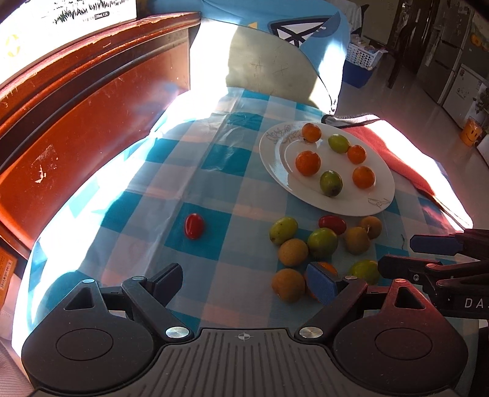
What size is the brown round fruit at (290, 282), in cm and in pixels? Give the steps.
Actual span ≈ 2.6 cm
Edge pixels: (278, 295), (300, 273)
Span in pixels = sqrt((300 - 278)^2 + (295 - 273)^2) = 31 px
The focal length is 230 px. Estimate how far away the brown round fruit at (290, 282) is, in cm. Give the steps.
Distance from the camera = focal length * actual span / span in pixels = 230 * 2.6 / 31 = 19.3 cm
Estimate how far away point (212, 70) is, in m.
0.418
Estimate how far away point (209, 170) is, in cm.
28.0
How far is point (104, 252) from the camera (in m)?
0.202
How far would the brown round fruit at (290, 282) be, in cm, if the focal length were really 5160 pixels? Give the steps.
Distance from the camera = focal length * actual span / span in pixels = 5160 * 2.6 / 31 = 432.8 cm
